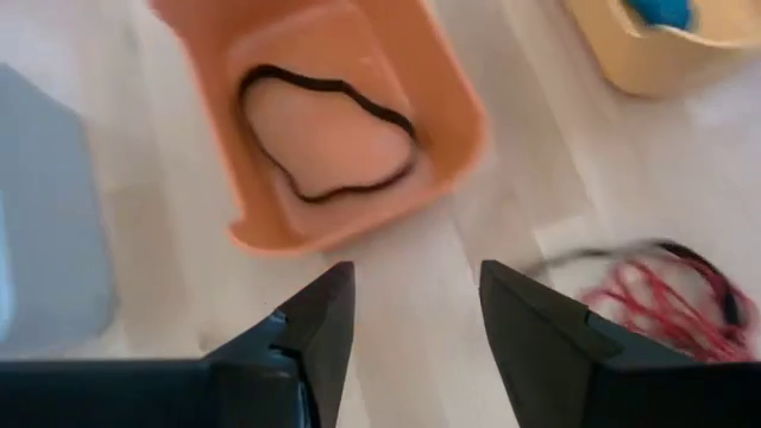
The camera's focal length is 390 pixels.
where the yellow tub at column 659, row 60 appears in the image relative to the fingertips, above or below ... above
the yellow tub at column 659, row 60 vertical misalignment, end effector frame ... up by 61 millimeters
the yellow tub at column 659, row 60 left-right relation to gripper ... right
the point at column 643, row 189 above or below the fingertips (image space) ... above
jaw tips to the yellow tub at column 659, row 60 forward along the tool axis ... 150 millimeters
